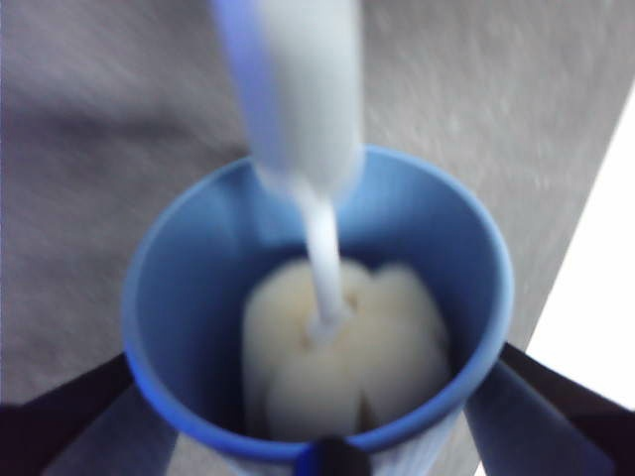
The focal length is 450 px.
Query: Pick the nearer of the cup seen at (199,298) and the blurred handle seen at (293,89).
Result: The blurred handle
Query: How far away from the viewer does point (35,81) sit in centimetres?
Result: Roughly 12.8 centimeters
Query: Pick the farther one: point (552,123) or the sponge seen at (342,347).
Result: Point (552,123)
Query: What distance separates the sponge seen at (342,347) from the cup seen at (199,298) in centimetres?
Result: Roughly 3.7 centimeters
Query: Kindly provide the distance between point (552,123) and the blurred handle seen at (293,89). (Unit: centimetres)
Result: Roughly 41.9 centimeters
